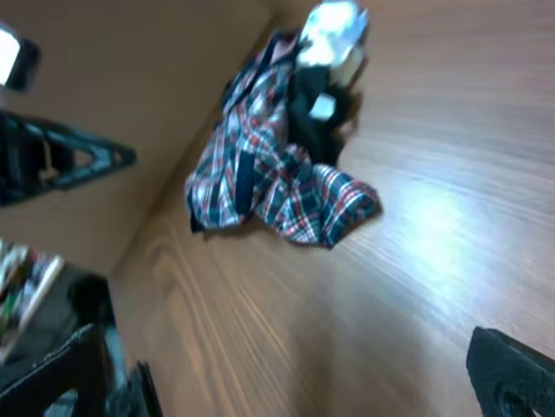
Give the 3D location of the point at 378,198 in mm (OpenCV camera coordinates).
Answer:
(116, -11, 424)

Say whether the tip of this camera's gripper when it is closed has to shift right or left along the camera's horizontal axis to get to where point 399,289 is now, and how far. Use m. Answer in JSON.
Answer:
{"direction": "right", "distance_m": 0.113}

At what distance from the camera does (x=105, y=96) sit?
82.7 cm

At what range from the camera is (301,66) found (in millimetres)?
559

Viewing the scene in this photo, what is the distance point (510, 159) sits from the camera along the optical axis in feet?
1.077

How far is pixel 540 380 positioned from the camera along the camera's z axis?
67mm

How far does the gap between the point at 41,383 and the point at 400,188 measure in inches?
15.14

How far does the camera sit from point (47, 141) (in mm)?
269

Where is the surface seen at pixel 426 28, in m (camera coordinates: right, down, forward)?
(0.200, -0.242, 0.491)

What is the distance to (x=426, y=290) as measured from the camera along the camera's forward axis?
335mm

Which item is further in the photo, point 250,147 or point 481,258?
point 250,147

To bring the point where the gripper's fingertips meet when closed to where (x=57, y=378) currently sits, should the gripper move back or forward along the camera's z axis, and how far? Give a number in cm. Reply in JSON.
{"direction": "back", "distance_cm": 2.0}

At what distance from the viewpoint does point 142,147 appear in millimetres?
898

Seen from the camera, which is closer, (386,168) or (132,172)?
(386,168)

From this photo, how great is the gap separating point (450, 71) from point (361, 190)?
0.178 metres

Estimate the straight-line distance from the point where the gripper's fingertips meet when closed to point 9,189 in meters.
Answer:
0.256

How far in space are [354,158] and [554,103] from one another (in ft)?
0.729

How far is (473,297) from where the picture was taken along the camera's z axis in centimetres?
30.1

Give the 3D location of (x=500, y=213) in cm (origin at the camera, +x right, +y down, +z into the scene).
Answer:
(19.4, 0.5, 31.4)

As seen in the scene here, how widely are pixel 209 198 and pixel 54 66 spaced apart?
453 mm

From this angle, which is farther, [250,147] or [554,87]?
[250,147]

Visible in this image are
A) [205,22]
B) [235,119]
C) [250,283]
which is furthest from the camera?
[205,22]

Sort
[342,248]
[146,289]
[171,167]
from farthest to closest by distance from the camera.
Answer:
[171,167] > [146,289] > [342,248]

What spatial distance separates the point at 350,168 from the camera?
478 mm

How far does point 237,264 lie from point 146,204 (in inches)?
18.44

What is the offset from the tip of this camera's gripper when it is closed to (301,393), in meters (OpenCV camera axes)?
(0.020, 0.157, 0.292)

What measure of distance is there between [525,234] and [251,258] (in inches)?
13.99
